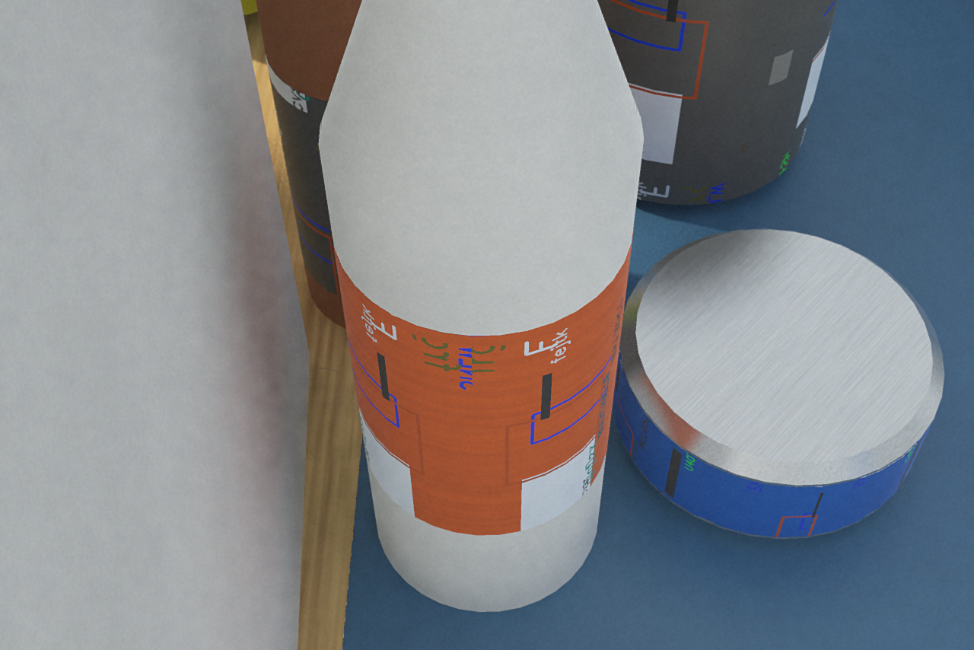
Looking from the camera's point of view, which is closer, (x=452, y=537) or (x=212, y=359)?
(x=212, y=359)

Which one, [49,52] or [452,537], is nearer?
[49,52]

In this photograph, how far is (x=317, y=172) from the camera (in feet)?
1.089

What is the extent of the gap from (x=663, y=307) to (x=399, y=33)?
15.9 cm

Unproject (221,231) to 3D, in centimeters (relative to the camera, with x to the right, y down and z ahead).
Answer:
(-5.0, -1.8, 24.0)

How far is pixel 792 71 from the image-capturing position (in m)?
0.374

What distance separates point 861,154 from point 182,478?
0.299 m

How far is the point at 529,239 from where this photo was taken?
0.218m

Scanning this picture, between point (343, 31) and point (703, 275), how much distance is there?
120mm

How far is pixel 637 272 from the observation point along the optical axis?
15.61 inches

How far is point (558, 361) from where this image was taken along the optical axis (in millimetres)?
249

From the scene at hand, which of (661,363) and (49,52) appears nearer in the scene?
(49,52)

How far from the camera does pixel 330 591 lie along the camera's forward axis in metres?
0.329

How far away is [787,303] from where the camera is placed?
343 millimetres

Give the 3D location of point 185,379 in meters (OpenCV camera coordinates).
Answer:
(-0.048, 0.009, 0.202)

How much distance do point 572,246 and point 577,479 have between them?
0.277 ft

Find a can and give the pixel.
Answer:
[775,382]

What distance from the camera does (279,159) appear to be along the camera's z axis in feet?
1.403
